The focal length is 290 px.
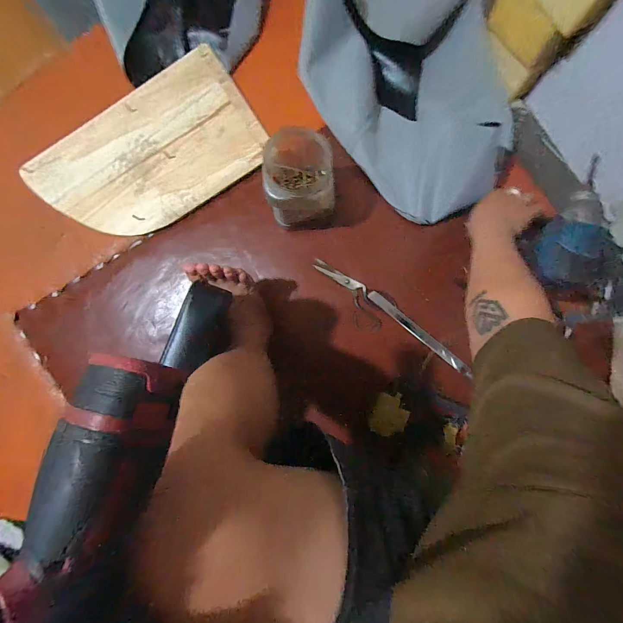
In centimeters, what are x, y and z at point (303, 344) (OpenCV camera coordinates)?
(-1.7, 7.2, 63.9)

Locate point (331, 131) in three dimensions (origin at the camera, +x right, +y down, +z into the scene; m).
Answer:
(0.041, -0.378, 0.615)

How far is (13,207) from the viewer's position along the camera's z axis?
0.813 m

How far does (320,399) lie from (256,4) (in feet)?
2.740

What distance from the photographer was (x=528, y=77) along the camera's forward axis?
1.762 feet

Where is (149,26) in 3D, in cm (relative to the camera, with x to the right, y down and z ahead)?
(-36.0, -63.2, 65.2)

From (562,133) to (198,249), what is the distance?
30.85 inches

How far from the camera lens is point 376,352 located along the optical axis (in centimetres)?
62.9

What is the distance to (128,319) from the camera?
2.140 ft

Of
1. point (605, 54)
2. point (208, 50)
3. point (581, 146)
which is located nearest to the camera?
point (605, 54)

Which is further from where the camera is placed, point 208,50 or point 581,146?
point 208,50

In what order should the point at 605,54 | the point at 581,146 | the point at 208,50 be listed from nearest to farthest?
the point at 605,54 → the point at 581,146 → the point at 208,50

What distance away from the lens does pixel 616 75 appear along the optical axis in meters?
0.472

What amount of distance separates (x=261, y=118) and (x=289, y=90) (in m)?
0.083

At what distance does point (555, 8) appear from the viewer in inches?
17.68

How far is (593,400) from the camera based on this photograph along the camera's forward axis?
203mm

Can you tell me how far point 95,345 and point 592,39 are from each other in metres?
1.069

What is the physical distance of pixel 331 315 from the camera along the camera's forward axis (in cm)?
64.4

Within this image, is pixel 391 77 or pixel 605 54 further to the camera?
pixel 391 77

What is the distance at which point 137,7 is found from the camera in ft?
2.104

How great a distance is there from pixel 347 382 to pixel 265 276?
0.290 m

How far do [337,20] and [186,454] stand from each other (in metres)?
0.702

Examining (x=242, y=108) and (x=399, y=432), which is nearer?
(x=399, y=432)
